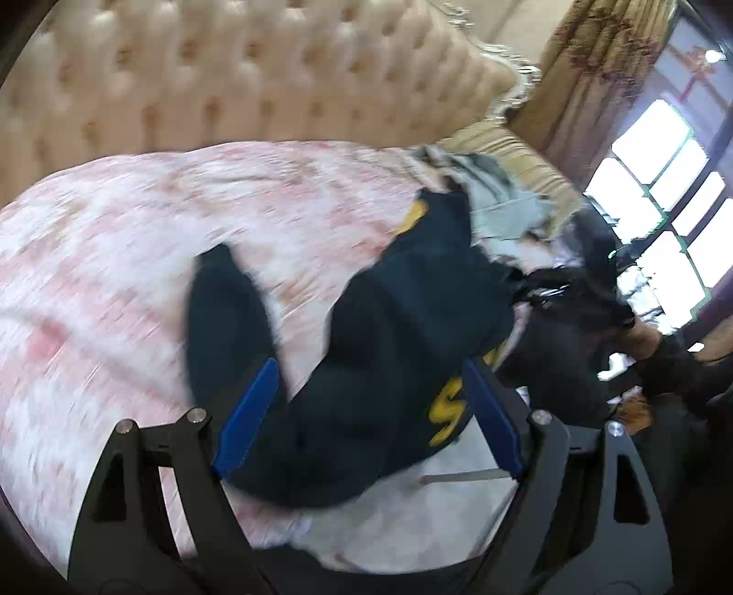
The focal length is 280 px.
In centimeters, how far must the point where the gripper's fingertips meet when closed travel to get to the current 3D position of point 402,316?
6.4

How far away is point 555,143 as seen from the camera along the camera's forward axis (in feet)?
3.083

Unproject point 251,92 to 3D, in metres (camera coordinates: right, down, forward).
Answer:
(-0.245, -0.414, 0.444)

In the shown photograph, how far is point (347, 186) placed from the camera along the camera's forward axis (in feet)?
1.622

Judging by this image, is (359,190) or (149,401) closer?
(149,401)

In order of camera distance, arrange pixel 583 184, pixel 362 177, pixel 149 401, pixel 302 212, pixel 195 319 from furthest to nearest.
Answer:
1. pixel 583 184
2. pixel 362 177
3. pixel 302 212
4. pixel 195 319
5. pixel 149 401

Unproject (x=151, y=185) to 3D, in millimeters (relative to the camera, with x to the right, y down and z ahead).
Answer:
(-313, -150, 294)

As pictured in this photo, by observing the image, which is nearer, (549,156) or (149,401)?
(149,401)

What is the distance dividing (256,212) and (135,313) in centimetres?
21.6

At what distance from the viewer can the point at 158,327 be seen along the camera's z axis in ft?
0.665

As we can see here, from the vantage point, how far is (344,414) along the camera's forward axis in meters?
0.174

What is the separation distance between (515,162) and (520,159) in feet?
0.099

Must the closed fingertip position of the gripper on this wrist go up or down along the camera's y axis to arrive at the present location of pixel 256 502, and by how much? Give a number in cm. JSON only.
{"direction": "down", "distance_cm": 13.6}

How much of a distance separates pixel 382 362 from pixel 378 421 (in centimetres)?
4.1

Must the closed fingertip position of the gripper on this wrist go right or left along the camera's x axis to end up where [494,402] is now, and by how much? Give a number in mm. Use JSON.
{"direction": "right", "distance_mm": 41}

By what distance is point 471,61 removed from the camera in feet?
2.077

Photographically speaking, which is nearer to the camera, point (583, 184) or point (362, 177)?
point (362, 177)

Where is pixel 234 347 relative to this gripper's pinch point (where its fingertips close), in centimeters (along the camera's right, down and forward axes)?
(-11.9, 1.7, 9.6)

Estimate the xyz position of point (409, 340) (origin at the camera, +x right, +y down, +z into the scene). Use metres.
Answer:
(0.028, 0.034, 0.186)

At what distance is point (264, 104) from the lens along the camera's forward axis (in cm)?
48.7

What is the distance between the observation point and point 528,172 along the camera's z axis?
2.561 ft

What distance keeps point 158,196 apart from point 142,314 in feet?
0.626

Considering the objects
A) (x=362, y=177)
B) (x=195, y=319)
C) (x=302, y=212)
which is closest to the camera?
(x=195, y=319)

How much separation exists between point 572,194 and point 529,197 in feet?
0.700

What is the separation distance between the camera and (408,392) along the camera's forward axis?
0.608 ft

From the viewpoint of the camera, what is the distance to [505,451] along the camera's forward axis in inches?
2.53

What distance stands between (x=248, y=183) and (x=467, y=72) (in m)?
0.794
